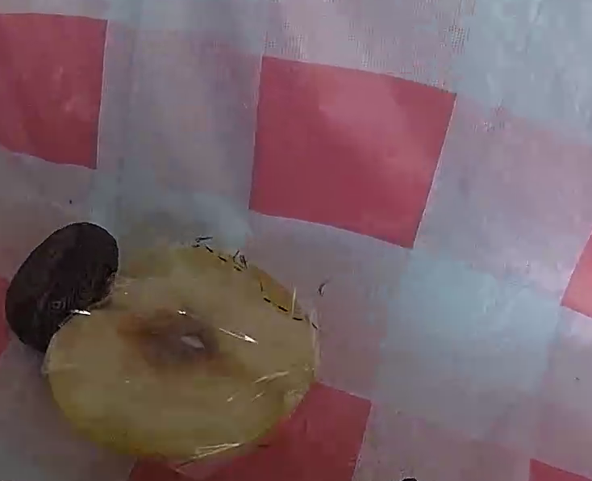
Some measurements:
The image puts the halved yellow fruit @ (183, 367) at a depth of 109 mm.
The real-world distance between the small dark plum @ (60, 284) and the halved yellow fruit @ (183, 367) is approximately 45 mm.
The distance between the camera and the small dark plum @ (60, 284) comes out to 123 mm.
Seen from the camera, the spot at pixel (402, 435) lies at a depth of 135 mm.
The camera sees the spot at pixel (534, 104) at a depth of 129 mm.
